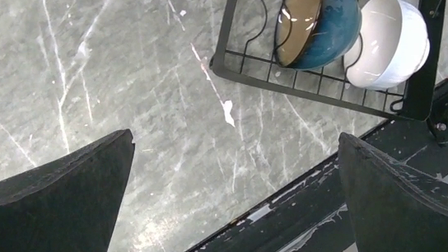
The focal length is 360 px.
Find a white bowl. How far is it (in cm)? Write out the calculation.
Position in the image: (386, 56)
Edge pixels: (373, 89), (406, 2)
Apparent span = √((406 − 373)² + (89 − 2)²) = 93 px
Physical span ≈ 10.3 cm
Depth = focal length × physical span / apparent span = 360 × 10.3 / 93 = 39.9 cm
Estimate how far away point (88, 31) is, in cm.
39.7
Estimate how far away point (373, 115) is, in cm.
51.3
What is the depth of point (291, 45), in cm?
41.3
